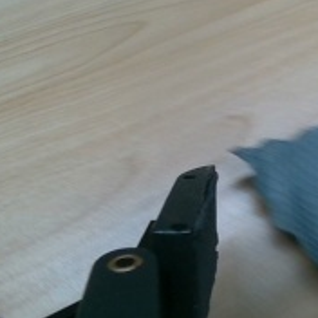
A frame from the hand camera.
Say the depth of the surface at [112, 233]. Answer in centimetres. It's 13.0 centimetres away.
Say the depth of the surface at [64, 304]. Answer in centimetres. It's 12.3 centimetres away.
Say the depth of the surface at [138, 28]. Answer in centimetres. It's 17.3 centimetres away.
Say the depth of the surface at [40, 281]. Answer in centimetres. It's 12.8 centimetres away.
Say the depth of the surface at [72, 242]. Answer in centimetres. It's 13.2 centimetres away.
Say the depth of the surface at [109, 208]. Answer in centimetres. It's 13.5 centimetres away.
